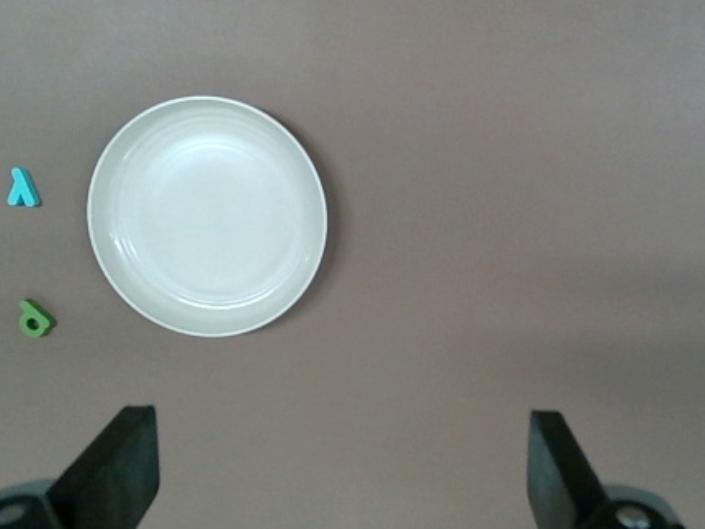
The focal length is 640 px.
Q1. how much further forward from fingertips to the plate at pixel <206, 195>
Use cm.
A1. 37.5 cm.

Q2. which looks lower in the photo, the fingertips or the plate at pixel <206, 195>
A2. The fingertips.

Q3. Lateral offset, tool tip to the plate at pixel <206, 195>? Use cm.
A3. Left by 14.0 cm.

